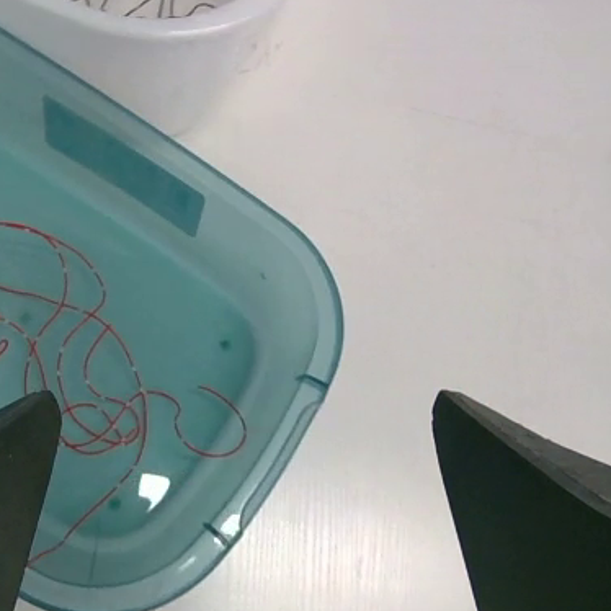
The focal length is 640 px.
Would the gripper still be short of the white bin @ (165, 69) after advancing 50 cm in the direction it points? No
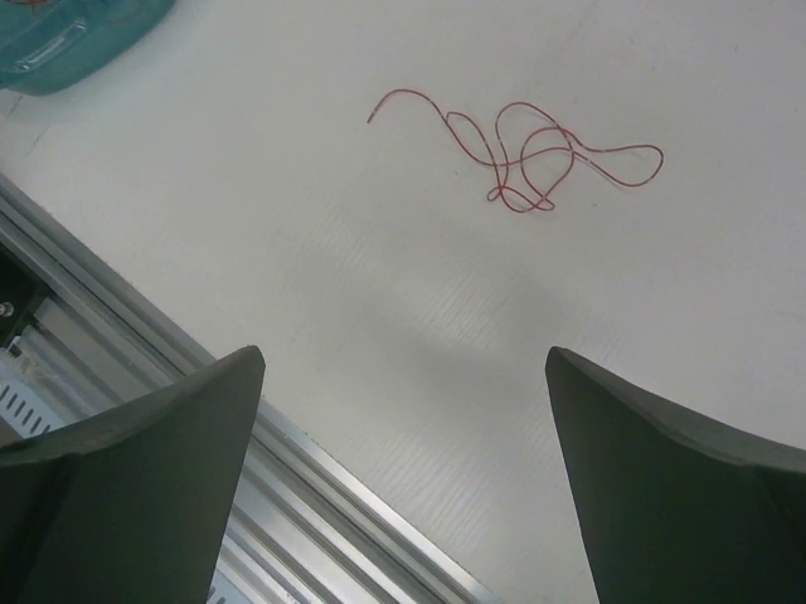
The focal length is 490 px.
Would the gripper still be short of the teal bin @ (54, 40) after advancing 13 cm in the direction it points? Yes
